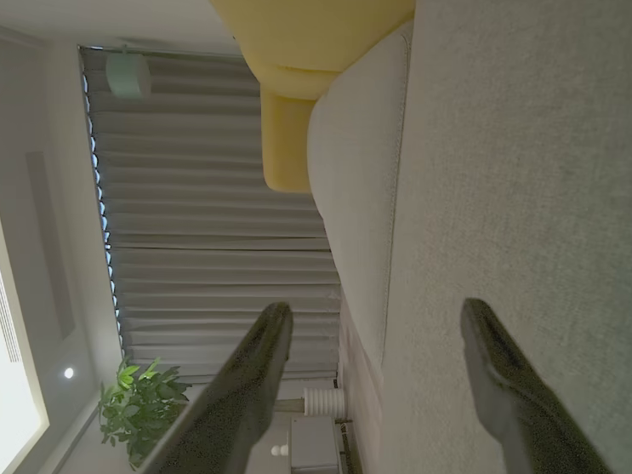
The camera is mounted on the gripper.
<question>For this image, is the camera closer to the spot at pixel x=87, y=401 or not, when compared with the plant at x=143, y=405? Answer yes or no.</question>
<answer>no</answer>
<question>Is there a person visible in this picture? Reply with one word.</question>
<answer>No</answer>
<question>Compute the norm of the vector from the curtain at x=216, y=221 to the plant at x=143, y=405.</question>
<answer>1.58 m</answer>
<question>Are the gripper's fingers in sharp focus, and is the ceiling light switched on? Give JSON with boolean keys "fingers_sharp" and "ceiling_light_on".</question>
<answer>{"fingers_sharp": false, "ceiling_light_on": true}</answer>
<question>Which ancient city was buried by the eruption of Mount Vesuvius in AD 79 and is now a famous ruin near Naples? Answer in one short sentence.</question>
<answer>The city was Pompeii.</answer>
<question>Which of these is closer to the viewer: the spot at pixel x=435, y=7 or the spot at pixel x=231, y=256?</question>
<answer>the spot at pixel x=435, y=7</answer>
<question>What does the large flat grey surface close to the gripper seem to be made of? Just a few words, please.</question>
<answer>Woven fabric</answer>
